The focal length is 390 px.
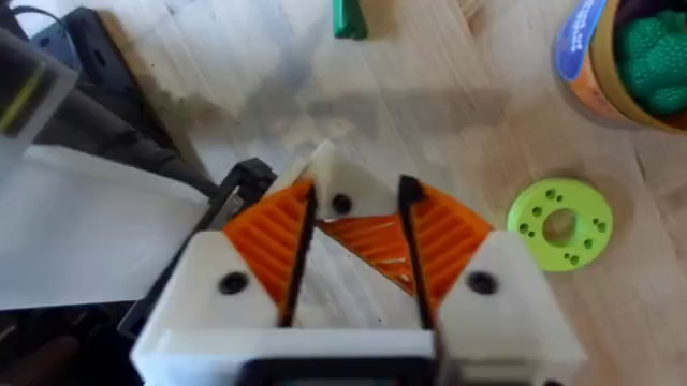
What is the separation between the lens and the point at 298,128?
1.207 feet

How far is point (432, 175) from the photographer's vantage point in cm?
37.0

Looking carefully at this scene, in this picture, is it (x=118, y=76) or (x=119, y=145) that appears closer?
(x=119, y=145)

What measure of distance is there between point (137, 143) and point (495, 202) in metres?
0.302

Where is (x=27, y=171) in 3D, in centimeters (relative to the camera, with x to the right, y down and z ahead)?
(-10.3, -0.5, 12.6)

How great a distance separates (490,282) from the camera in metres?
0.143

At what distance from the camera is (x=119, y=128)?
0.224 meters

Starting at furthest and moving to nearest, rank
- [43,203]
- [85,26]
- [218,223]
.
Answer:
[85,26]
[218,223]
[43,203]

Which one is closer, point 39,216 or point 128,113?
point 39,216

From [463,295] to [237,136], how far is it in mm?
291

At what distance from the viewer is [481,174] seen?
0.368 metres

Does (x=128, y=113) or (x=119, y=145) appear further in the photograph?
(x=128, y=113)

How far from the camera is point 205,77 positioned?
363 mm

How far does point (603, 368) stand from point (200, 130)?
1.551 feet

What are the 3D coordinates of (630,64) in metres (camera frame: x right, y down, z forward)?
(0.183, -0.079, 0.254)

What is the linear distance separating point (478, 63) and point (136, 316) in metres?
0.319

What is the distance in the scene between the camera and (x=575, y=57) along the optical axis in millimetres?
292

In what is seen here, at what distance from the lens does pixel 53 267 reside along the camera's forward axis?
0.145 m

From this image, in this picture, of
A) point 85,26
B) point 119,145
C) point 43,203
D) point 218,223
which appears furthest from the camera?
point 85,26

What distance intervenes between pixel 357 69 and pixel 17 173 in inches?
10.86

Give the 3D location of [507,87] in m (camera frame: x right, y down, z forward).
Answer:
(0.142, -0.089, 0.351)

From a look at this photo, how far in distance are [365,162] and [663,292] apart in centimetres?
31.9

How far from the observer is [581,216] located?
355 millimetres
